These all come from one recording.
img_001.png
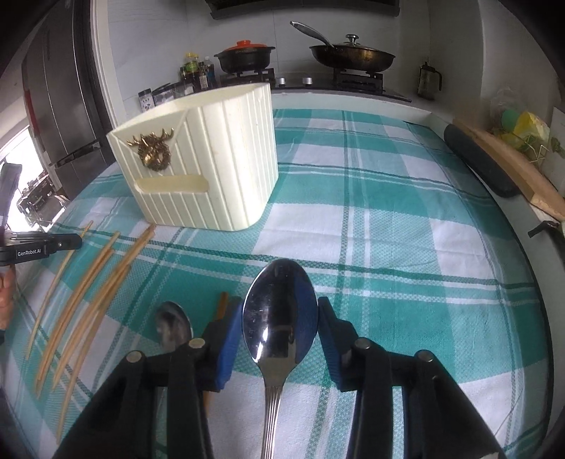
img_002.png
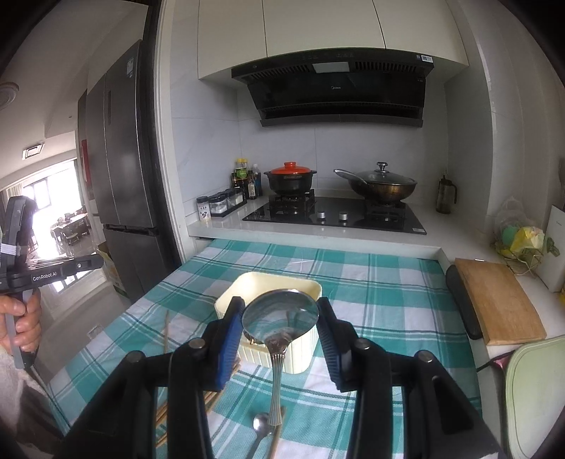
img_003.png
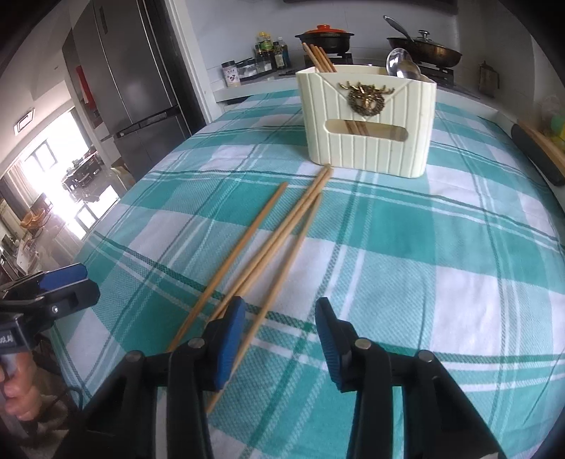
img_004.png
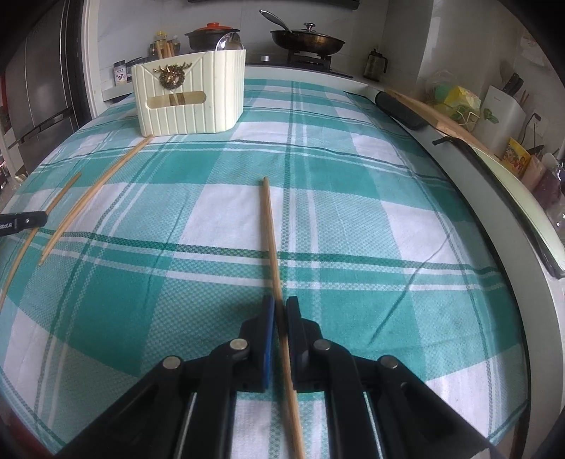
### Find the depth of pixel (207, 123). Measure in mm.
258

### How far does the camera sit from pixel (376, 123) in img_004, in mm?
392

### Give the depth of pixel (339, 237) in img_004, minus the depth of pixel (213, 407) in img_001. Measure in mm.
61

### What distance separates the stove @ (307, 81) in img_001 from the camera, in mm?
544

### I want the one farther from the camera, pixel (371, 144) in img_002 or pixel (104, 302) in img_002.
pixel (104, 302) in img_002

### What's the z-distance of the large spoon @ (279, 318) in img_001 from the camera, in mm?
104

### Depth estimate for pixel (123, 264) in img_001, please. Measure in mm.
189

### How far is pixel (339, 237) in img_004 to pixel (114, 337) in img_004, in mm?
179

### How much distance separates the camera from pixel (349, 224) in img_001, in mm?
206

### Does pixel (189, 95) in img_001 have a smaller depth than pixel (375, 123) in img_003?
no

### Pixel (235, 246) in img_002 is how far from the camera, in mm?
818

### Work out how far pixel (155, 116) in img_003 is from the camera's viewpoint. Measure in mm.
799

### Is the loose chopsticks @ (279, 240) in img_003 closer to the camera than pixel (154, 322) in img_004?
no

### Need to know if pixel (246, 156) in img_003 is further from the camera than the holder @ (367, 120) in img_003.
yes

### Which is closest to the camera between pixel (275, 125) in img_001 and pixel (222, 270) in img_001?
pixel (222, 270) in img_001

